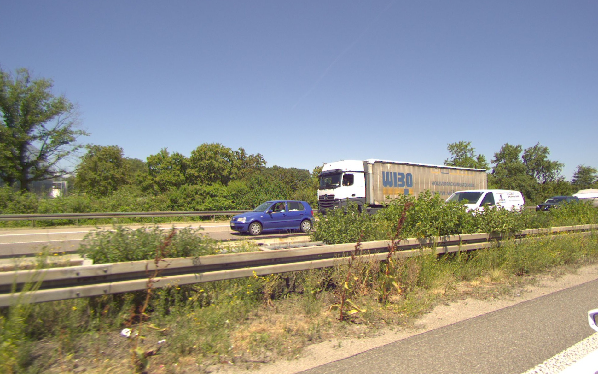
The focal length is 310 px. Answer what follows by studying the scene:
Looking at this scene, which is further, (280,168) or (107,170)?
(280,168)

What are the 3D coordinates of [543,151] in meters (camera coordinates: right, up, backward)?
(42.89, 6.07, -54.07)

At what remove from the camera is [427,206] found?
5986mm

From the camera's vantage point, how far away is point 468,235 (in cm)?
597

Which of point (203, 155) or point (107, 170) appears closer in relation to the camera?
point (107, 170)

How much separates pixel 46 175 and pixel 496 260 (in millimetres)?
40675

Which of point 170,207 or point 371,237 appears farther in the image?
point 170,207

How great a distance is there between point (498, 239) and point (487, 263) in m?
0.70

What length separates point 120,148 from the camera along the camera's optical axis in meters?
54.8

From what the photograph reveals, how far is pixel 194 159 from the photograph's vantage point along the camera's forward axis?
185 ft

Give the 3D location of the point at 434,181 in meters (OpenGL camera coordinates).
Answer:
(10.52, 0.44, -23.92)

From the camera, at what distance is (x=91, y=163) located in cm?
4843

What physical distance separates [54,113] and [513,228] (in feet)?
139

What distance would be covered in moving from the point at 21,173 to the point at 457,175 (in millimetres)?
40262

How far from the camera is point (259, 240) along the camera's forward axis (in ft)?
15.0

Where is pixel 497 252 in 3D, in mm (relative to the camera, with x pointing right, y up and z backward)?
(3863, -1227, -5994)

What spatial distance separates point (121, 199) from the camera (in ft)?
80.9

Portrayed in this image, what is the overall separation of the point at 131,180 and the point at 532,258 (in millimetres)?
56926

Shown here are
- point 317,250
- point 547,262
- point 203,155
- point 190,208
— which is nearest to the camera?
point 317,250

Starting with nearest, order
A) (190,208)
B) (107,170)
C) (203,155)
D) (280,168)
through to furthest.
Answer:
1. (190,208)
2. (107,170)
3. (203,155)
4. (280,168)

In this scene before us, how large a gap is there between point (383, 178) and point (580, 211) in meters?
12.9

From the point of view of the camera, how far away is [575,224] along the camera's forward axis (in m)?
7.70

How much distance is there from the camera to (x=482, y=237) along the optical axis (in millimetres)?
6222
